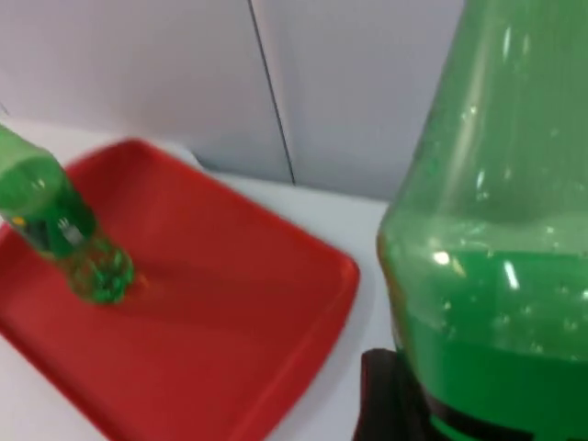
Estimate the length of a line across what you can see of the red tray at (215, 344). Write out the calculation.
Real size ≈ 26.4 cm
Edges: (92, 419), (224, 187)
Size in the image = √((224 - 92)² + (419 - 187)²) = 267 px
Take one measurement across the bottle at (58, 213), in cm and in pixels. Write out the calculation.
Real size ≈ 5.5 cm
Edges: (25, 239), (80, 197)
Size in the image = √((80 - 25)² + (239 - 197)²) = 69 px
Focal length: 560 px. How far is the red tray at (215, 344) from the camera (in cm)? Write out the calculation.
Distance from the camera = focal length · real size / size in the image = 560 · 26.4 / 267 = 55.4 cm
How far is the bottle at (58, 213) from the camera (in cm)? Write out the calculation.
Distance from the camera = focal length · real size / size in the image = 560 · 5.5 / 69 = 44.6 cm
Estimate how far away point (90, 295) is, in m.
0.56
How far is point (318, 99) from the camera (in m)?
0.54
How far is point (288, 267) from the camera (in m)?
0.55
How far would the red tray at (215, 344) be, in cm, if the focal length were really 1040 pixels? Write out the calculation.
Distance from the camera = focal length · real size / size in the image = 1040 · 26.4 / 267 = 102.8 cm
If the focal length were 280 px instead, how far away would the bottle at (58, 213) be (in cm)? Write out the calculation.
Distance from the camera = focal length · real size / size in the image = 280 · 5.5 / 69 = 22.3 cm
